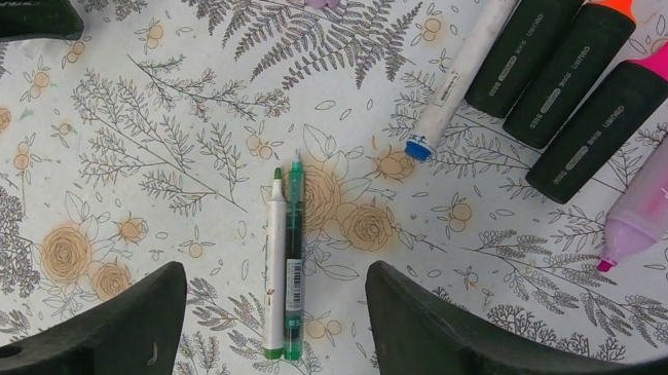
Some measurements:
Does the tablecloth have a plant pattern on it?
Yes, it is printed with flowers, leaves and ferns.
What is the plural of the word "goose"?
Geese.
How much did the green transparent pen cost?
I can't tell the price of the pen from the photo.
Does the end effector have to travel left to line up with the pink highlighter at pixel (660, 186)? Return a boolean.
False
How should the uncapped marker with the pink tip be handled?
Hold its body, not the inky tip.
